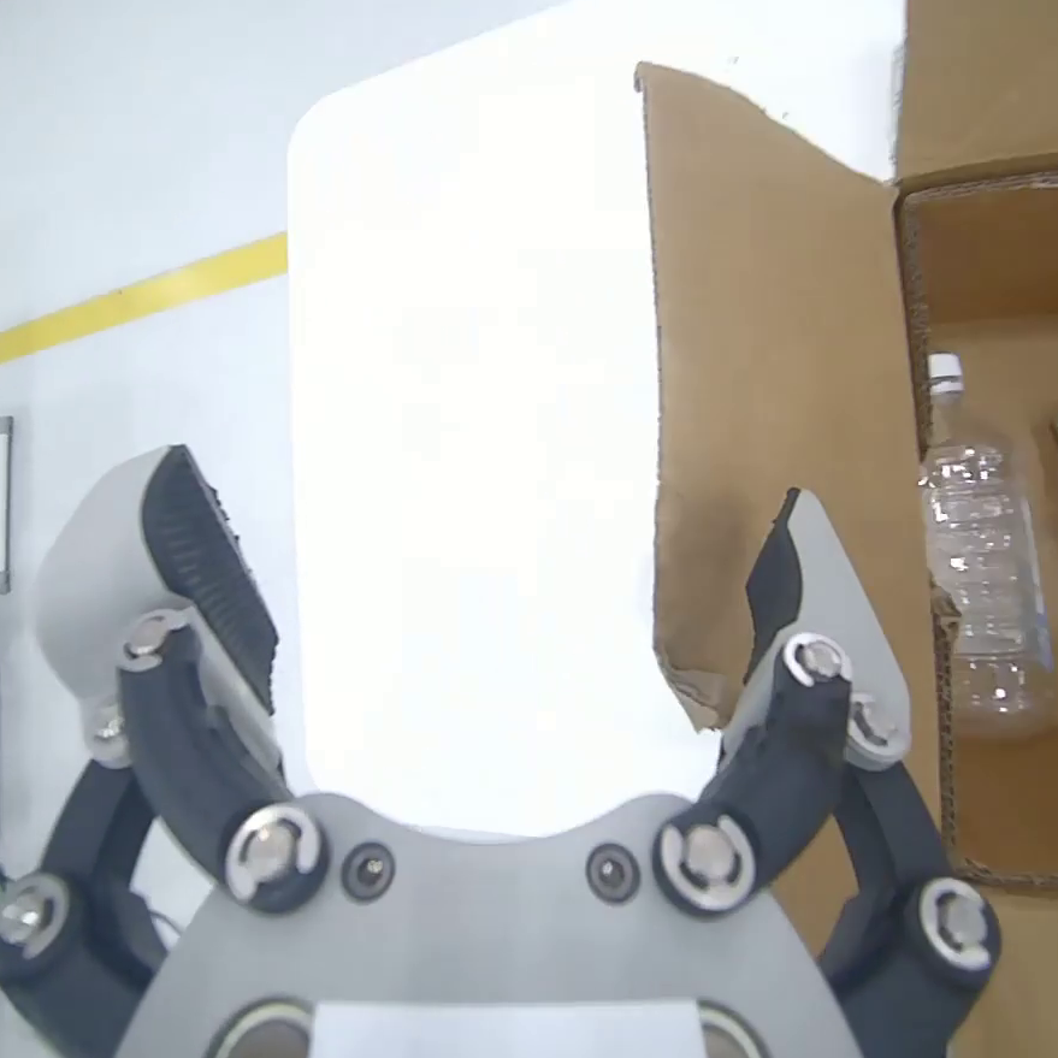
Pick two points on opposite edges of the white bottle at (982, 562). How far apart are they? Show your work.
Real size ≈ 19.1 cm
Edge pixels: (951, 354), (1009, 735)
Apparent size = √((1009 - 951)² + (735 - 354)²) = 385 px
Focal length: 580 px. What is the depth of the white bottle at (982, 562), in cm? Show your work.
Depth = focal length × real size / apparent size = 580 × 19.1 / 385 = 28.8 cm
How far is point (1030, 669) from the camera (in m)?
0.267
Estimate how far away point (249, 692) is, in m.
0.089
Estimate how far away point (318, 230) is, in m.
0.417
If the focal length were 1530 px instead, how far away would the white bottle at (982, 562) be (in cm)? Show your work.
Depth = focal length × real size / apparent size = 1530 × 19.1 / 385 = 75.9 cm
